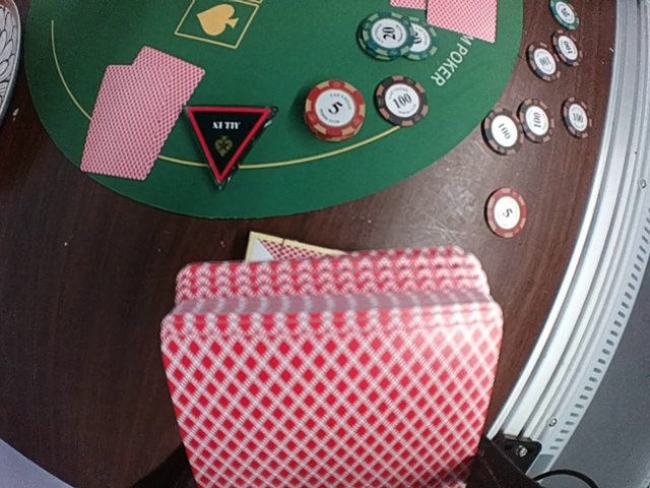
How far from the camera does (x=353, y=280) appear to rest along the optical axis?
2.55 inches

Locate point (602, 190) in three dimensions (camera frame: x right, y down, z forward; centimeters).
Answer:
(26.4, -6.2, 26.0)

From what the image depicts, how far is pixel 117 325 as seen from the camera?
23.2 cm

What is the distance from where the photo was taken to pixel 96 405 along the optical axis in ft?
0.776

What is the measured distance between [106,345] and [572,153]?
1.449ft

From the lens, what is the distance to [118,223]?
0.224 meters

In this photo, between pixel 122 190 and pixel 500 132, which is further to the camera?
pixel 500 132

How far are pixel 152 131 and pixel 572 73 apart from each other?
0.378 meters

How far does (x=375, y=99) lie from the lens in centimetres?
22.9

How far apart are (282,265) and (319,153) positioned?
0.182 m

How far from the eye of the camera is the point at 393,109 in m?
0.229

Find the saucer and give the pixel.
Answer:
(5, 51)

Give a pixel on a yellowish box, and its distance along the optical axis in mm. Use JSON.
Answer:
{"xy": [294, 244], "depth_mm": 220}

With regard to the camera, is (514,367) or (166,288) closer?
(166,288)

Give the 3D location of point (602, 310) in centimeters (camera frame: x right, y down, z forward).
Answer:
(27.6, 5.8, 27.3)

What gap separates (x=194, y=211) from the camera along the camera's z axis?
22.7 centimetres

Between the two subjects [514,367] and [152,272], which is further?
[514,367]

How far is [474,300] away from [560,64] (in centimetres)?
32.8

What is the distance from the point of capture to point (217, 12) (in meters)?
0.210
